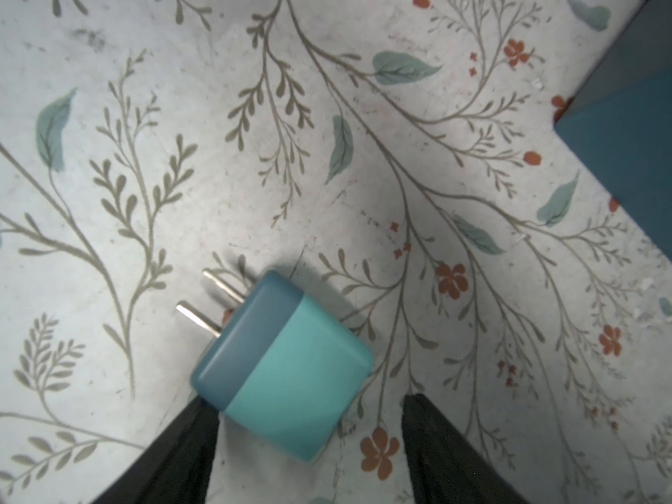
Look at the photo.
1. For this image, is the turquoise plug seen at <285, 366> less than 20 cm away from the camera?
yes
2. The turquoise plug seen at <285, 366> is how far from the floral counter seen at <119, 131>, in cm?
roughly 9.9 cm
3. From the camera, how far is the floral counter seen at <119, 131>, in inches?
roughly 3.9 in
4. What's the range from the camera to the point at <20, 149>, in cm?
roughly 9.1 cm
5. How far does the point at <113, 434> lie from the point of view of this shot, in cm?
roughly 9.6 cm
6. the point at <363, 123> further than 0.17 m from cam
no
